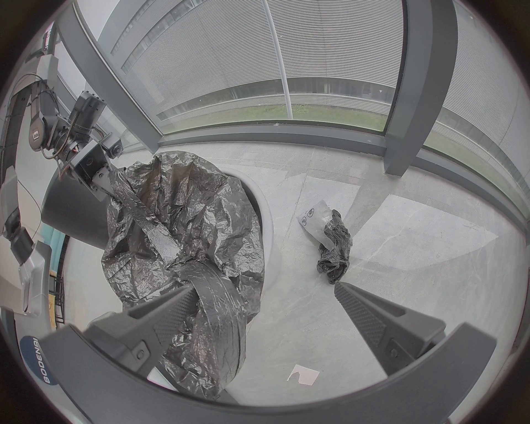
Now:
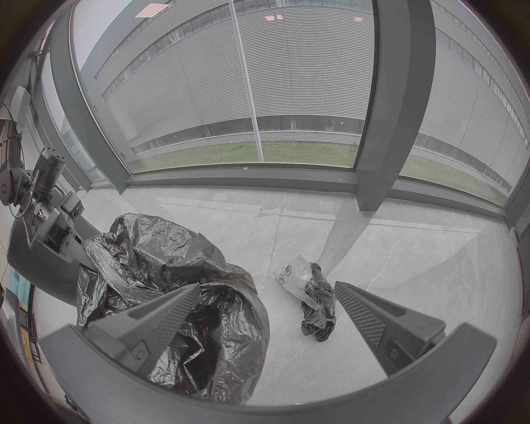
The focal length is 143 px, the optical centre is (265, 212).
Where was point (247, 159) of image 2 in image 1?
[278, 117]
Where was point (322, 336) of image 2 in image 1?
[335, 278]
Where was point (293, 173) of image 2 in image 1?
[323, 131]
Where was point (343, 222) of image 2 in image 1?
[367, 181]
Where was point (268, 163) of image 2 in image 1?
[299, 120]
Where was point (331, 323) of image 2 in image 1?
[344, 265]
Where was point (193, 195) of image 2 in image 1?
[225, 150]
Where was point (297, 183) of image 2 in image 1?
[326, 141]
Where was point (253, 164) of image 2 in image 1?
[284, 121]
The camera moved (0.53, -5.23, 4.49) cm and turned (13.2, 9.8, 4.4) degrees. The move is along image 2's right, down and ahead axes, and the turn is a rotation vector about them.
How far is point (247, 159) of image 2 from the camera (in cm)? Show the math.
In image 1: (278, 117)
Lens distortion: too large to triangulate
Estimated depth: about 56.3 cm
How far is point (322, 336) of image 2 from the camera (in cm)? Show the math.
In image 1: (335, 278)
Lens distortion: too large to triangulate
Estimated depth: about 23.3 cm
